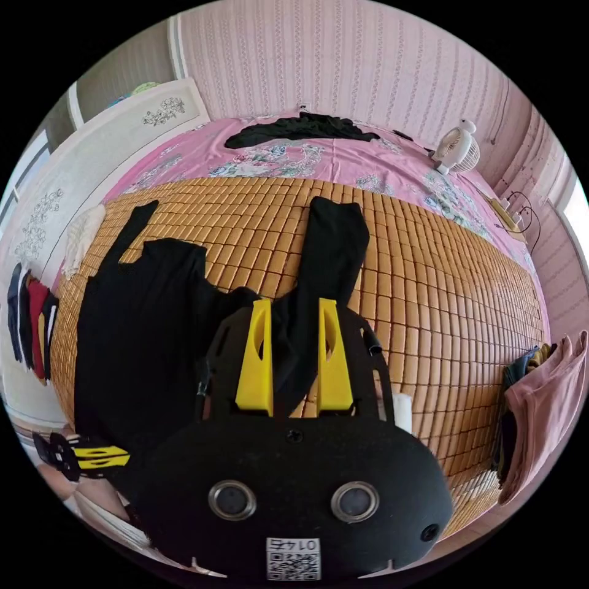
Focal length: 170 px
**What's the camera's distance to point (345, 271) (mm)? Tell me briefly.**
Roughly 269 mm.

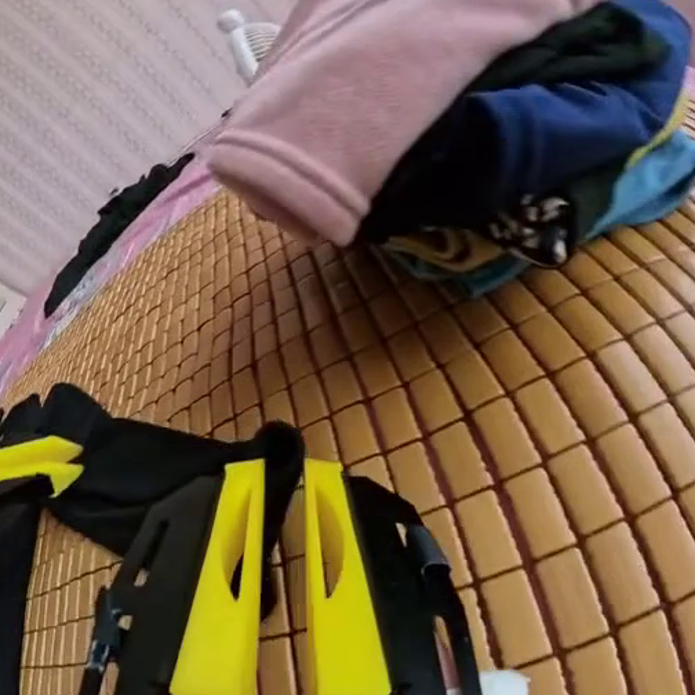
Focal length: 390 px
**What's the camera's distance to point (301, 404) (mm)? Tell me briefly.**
Roughly 289 mm.

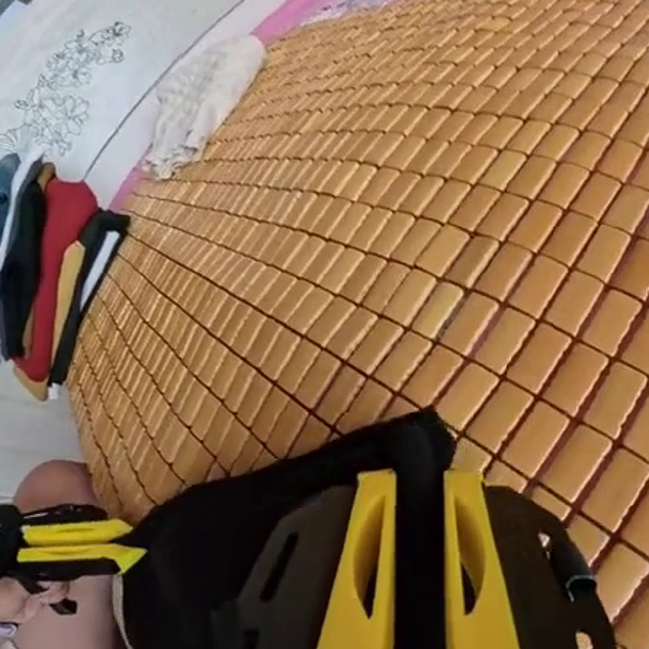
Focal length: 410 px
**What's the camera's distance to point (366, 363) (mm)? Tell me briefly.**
Roughly 296 mm.

